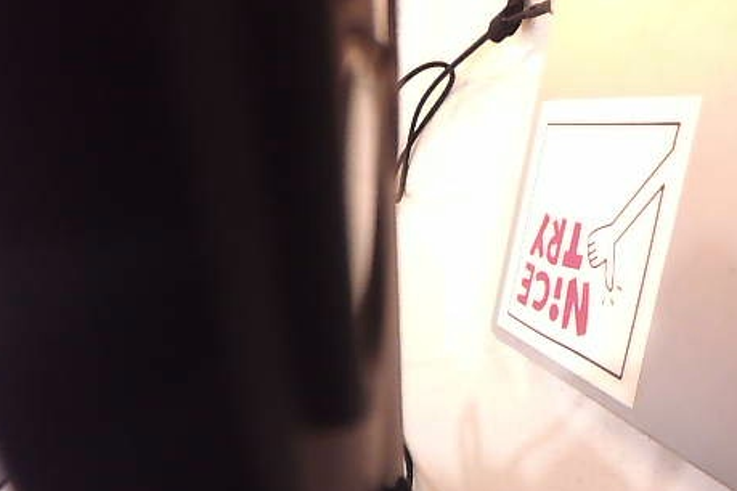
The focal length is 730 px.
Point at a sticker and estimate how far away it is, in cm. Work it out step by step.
Location: (606, 166)
Endpoints: (562, 365), (621, 97)
Size in pixels = sqrt((621 - 562)**2 + (365 - 97)**2) = 274 px
Actual size ~ 9.1 cm
Depth = focal length * actual size / size in pixels = 730 * 9.1 / 274 = 24.2 cm
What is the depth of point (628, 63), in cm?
23.8
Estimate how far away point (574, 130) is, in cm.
26.2
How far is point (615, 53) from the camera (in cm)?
24.6
